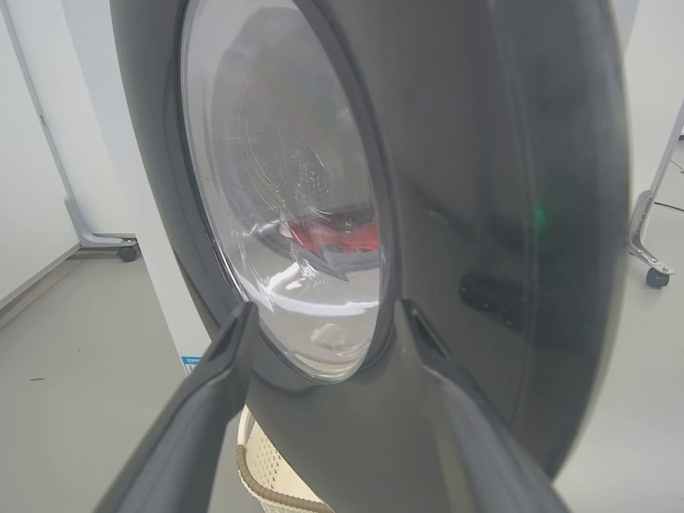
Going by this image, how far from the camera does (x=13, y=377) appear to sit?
2.312 ft

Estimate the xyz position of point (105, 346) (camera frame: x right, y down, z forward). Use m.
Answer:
(-0.581, 0.221, 0.799)

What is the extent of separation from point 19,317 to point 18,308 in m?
0.058

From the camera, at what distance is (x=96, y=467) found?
20.76 inches

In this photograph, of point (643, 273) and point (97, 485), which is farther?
point (643, 273)

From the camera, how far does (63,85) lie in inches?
38.78

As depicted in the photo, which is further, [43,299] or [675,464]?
[43,299]

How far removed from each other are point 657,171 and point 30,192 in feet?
5.992

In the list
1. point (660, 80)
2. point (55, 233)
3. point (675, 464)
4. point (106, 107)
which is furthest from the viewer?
point (55, 233)

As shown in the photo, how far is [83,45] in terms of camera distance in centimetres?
37.3

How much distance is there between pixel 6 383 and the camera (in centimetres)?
68.8

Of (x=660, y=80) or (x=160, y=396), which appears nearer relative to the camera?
(x=160, y=396)

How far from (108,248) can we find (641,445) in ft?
5.191

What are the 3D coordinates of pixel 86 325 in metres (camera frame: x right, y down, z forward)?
(-0.686, 0.184, 0.873)

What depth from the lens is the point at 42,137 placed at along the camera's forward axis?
1032mm

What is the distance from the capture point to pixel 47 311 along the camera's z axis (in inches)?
36.34

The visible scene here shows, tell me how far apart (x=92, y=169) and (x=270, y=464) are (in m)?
1.155

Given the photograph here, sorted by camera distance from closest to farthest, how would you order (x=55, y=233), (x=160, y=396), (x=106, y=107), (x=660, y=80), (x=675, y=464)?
(x=106, y=107) → (x=675, y=464) → (x=160, y=396) → (x=660, y=80) → (x=55, y=233)

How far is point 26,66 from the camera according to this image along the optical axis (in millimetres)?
953

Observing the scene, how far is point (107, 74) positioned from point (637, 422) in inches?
37.43

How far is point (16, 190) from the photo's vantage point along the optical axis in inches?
37.28

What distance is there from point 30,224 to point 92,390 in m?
0.677

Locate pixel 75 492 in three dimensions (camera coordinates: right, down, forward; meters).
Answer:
(-0.420, 0.374, 0.488)
